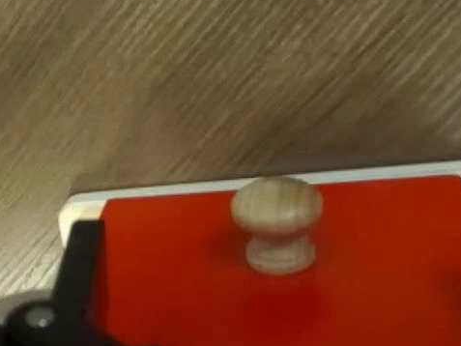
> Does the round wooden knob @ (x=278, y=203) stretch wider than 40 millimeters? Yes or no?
no
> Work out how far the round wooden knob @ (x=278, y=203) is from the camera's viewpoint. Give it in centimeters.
19.0 centimeters
